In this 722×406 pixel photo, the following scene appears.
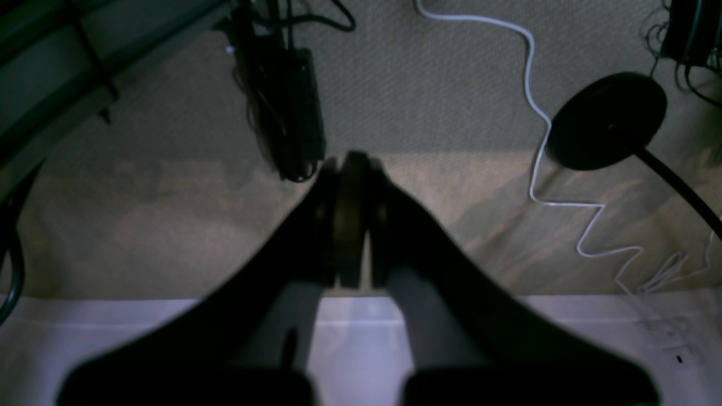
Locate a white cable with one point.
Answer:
(529, 81)

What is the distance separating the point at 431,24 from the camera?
0.231m

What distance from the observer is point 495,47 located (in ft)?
0.806

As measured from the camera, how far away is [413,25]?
231mm

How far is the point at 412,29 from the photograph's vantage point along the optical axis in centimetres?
23.3

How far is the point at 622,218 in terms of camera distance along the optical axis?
0.377m

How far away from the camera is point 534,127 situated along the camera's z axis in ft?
0.961

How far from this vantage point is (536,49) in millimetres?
249

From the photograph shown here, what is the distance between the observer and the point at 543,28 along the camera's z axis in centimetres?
23.9

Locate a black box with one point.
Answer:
(287, 113)
